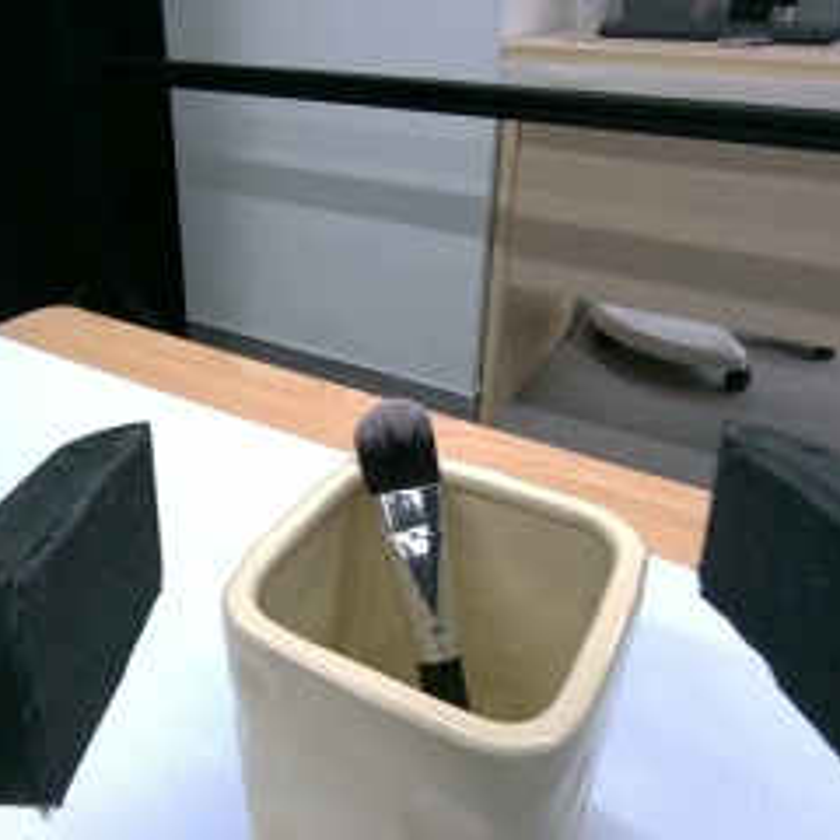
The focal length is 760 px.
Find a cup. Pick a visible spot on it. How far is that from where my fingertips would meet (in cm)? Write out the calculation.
Where the fingertips would meet: pixel (426, 464), depth ≈ 11.2 cm
Cup: pixel (369, 761), depth ≈ 14.7 cm
Ahead = object depth - fingertip depth = 14.7 - 11.2 = 3.5 cm
Right of the fingertips ≈ -0.8 cm
Down from the fingertips ≈ 6.0 cm
Distance = √(ahead² + right² + down²) = √(3.5² + (-0.8)² + 6.0²) = 7.0 cm
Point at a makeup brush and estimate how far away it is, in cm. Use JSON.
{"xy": [397, 456], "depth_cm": 19.6}
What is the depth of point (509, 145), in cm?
132.9
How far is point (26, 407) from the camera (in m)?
0.448
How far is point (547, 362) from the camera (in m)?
1.895
